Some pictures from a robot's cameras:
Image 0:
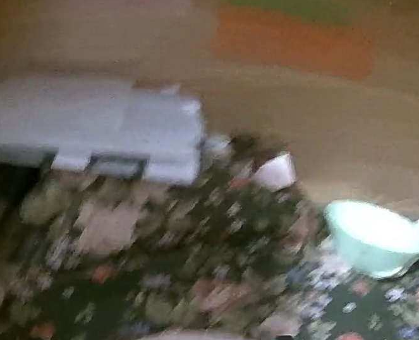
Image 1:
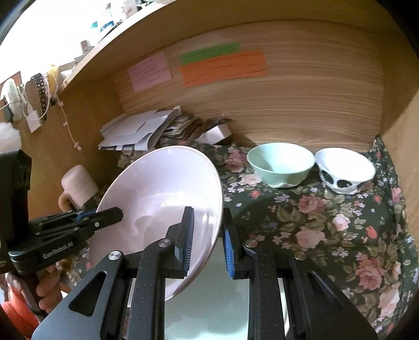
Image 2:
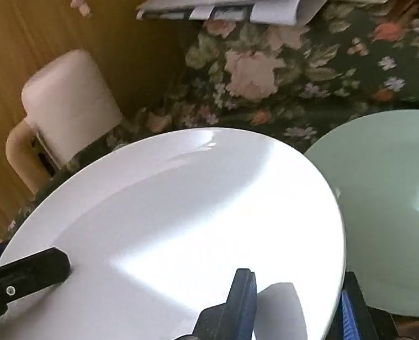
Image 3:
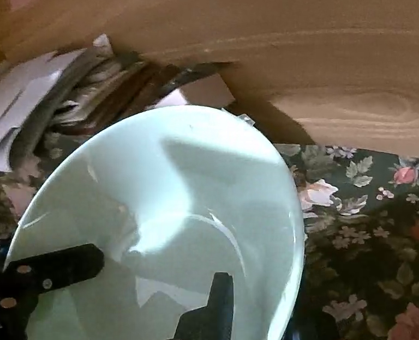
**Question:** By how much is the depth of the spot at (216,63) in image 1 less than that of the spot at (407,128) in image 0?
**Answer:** 19.3 centimetres

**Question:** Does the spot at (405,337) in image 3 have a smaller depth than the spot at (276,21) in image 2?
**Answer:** Yep

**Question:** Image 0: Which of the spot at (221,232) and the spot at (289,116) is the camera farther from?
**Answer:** The spot at (289,116)

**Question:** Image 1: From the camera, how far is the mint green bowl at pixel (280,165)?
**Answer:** 35.2 centimetres

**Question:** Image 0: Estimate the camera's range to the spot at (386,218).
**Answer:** 50.3 centimetres

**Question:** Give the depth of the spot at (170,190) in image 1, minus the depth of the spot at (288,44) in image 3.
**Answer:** -9.3 centimetres

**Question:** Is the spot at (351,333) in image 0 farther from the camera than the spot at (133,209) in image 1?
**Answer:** Yep

